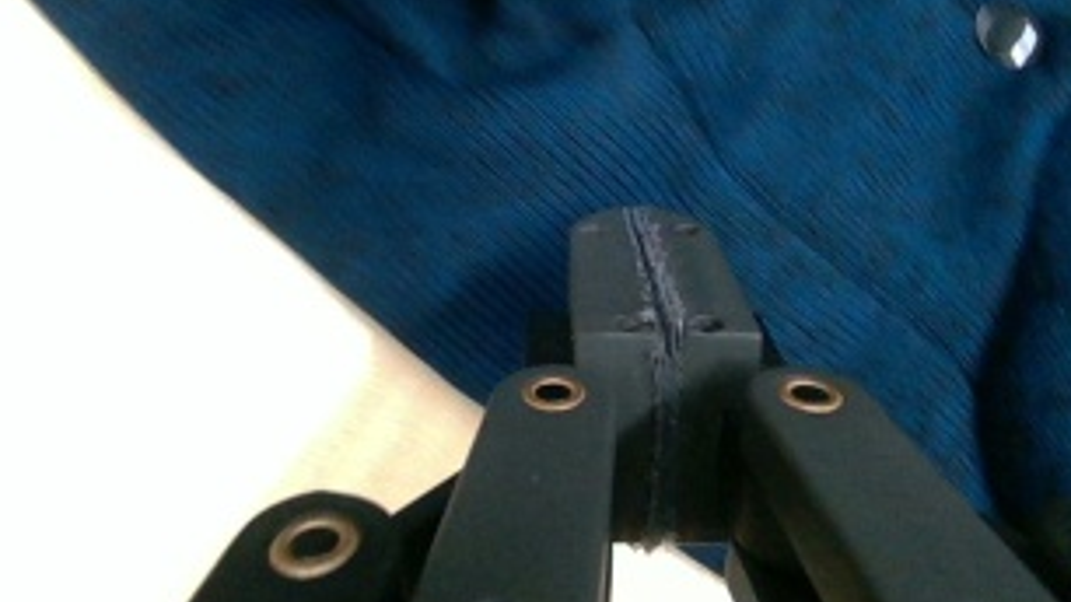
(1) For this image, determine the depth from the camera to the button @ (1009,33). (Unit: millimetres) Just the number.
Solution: 165
